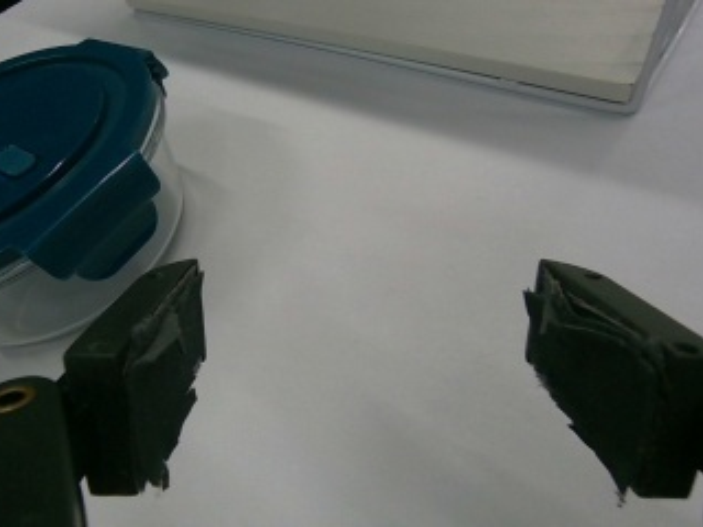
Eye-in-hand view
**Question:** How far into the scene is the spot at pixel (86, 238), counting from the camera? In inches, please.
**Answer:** around 6.1 inches

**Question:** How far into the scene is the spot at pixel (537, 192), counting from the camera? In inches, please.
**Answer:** around 8.3 inches

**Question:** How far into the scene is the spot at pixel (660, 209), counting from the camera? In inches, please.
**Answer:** around 7.7 inches

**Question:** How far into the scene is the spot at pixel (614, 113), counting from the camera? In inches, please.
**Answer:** around 9.1 inches

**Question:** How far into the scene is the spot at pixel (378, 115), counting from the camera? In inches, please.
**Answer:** around 10.3 inches

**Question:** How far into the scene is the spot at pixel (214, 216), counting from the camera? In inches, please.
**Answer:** around 9.3 inches

